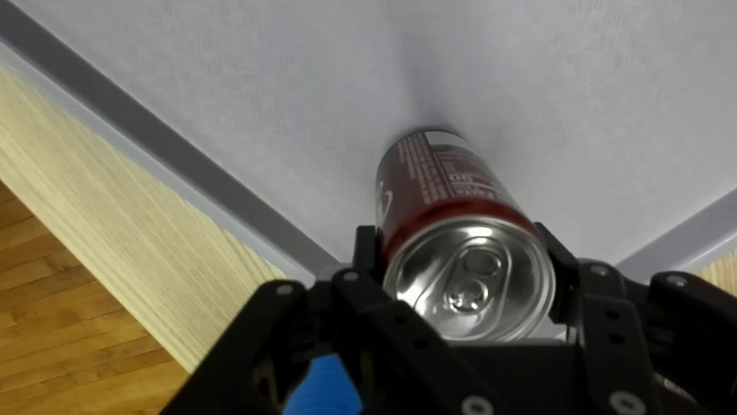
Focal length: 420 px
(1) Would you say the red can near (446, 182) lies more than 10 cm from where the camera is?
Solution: Yes.
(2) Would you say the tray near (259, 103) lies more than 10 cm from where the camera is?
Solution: Yes.
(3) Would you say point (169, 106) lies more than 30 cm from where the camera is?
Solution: No.
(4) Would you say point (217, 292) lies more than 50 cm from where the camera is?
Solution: No.
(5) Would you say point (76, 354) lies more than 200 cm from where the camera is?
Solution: No.
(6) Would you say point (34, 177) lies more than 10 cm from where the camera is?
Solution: Yes.
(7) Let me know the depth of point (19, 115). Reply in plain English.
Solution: It's about 22.7 cm away.
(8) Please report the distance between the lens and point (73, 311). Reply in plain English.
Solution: Estimated at 128.0 cm.
